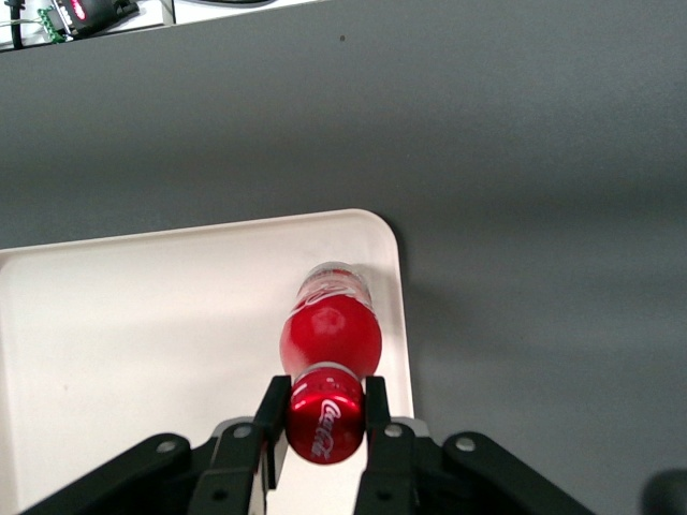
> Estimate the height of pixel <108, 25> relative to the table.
0.000 m
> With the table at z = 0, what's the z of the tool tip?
0.185 m
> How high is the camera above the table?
0.337 m
